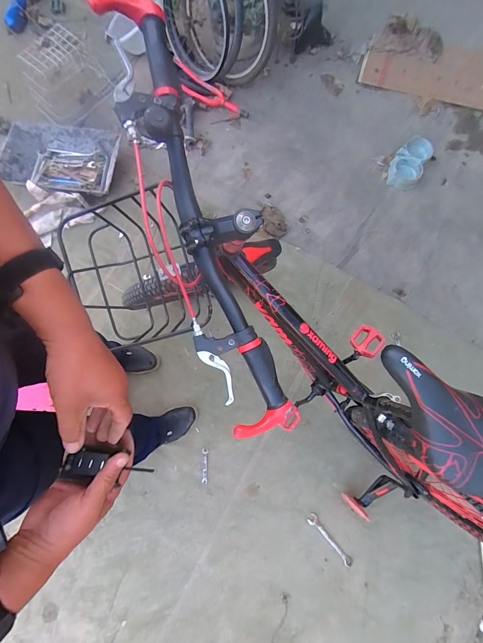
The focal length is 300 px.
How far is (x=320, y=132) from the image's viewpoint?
1.32 m

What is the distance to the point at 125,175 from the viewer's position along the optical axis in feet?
4.40

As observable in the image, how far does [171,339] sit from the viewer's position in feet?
3.87

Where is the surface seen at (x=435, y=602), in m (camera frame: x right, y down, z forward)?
(0.604, 0.877, 0.933)

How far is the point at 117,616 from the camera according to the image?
0.95 m

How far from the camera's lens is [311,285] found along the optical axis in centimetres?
120.5

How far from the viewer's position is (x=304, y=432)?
42.30 inches

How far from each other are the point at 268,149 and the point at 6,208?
50.73 inches

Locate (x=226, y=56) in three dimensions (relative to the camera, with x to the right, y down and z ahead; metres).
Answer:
(-0.063, -1.116, 1.260)

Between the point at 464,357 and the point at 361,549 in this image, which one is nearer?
the point at 361,549

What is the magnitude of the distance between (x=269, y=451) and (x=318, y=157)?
1.23m

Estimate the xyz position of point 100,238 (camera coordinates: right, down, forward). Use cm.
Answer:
(-58.7, -34.5, 125.0)

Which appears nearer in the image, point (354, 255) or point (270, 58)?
point (354, 255)

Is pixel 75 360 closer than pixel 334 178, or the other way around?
pixel 75 360

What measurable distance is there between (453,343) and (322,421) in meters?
0.57

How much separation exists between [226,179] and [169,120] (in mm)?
1024

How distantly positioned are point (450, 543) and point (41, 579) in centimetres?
120.3

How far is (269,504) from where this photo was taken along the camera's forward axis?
1.02 meters

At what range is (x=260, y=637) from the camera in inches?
35.97

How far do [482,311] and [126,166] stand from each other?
62.14 inches

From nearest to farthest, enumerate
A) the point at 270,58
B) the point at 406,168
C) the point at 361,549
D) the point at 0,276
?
the point at 0,276 → the point at 361,549 → the point at 406,168 → the point at 270,58

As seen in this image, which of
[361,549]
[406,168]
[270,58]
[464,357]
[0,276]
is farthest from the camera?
[270,58]

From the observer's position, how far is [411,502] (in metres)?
1.03
